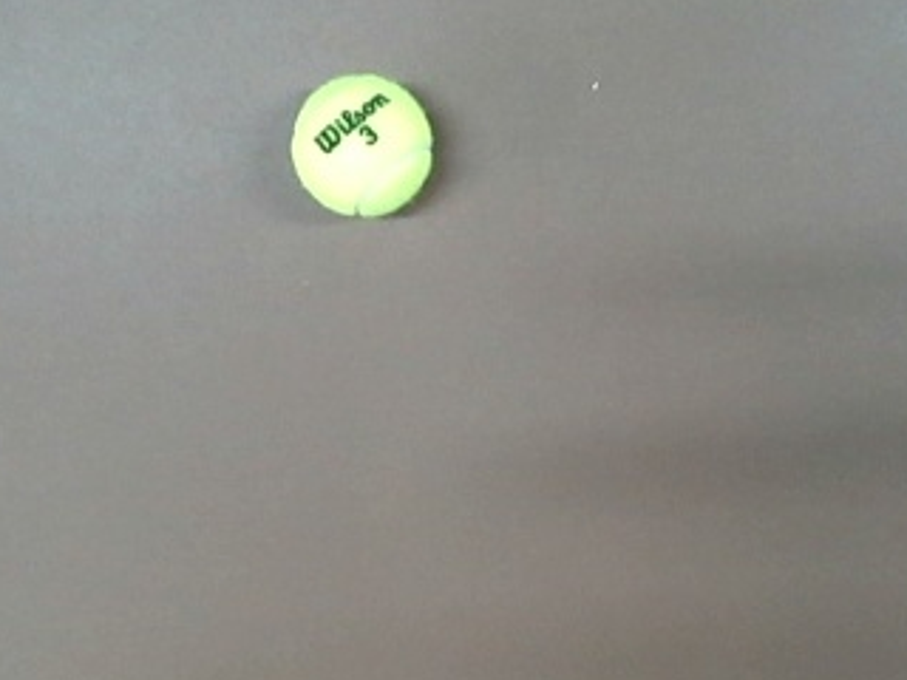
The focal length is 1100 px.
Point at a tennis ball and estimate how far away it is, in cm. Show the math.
Position in the image: (361, 128)
Opposite edges: (312, 95), (412, 195)
Span in the image = √((412 - 312)² + (195 - 95)²) = 141 px
Physical span ≈ 6.7 cm
Depth = focal length · physical span / span in the image = 1100 · 6.7 / 141 = 52.3 cm
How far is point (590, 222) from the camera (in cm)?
58.5
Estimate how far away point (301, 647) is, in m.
0.64
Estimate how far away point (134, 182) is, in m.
0.58
